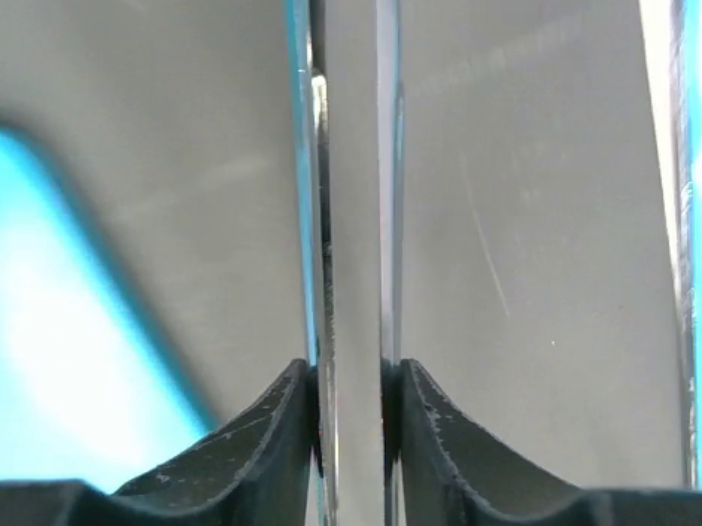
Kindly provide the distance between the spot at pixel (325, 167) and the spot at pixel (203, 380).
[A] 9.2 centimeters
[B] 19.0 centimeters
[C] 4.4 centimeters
A
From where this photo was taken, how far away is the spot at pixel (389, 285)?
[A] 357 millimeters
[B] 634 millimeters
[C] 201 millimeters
C
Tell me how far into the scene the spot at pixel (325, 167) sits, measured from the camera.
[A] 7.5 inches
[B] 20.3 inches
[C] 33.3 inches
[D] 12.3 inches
A
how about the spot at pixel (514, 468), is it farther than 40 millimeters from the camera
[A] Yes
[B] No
A
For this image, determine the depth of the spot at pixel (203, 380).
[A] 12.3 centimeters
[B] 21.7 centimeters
B
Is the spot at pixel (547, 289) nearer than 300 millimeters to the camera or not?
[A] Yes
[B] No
A
